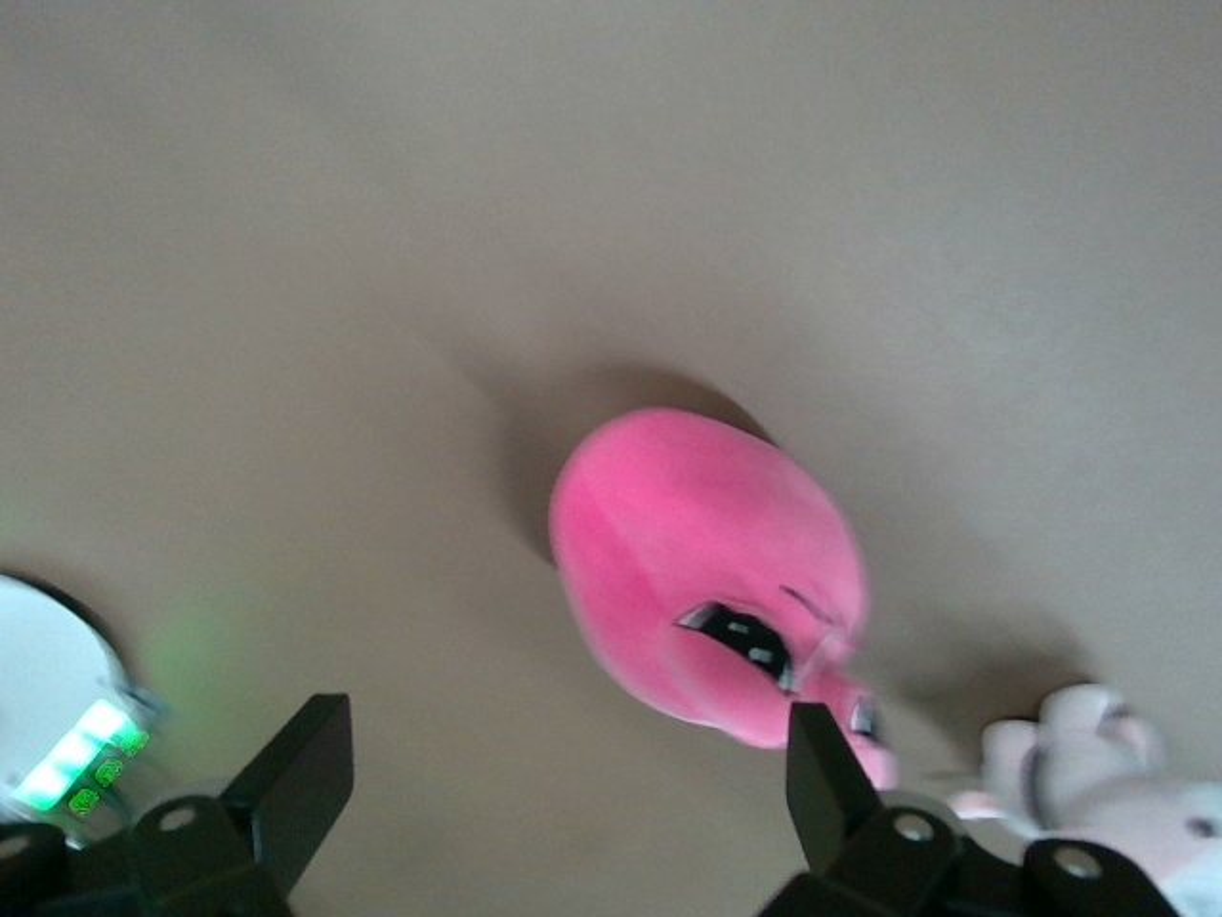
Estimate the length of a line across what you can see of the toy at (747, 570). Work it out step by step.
Actual size ≈ 13.0 cm
Endpoints: (692, 721), (789, 460)
Apparent size = √((789 − 692)² + (721 − 460)²) = 278 px
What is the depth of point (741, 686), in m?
0.272
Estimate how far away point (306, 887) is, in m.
0.625
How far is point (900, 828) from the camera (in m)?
0.104
